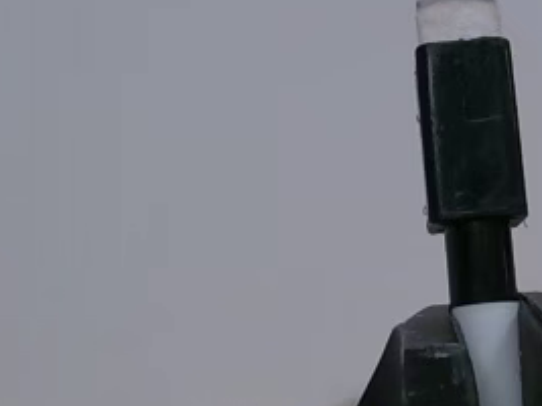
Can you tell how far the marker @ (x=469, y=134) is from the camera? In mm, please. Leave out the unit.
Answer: 98
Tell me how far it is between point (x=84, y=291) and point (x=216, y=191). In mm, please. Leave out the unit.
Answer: 110
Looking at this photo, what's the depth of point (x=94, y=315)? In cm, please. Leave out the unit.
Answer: 56.6
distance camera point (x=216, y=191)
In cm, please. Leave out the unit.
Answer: 57.2
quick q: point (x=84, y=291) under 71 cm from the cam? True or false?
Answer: True.
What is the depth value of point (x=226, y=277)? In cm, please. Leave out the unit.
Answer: 58.0
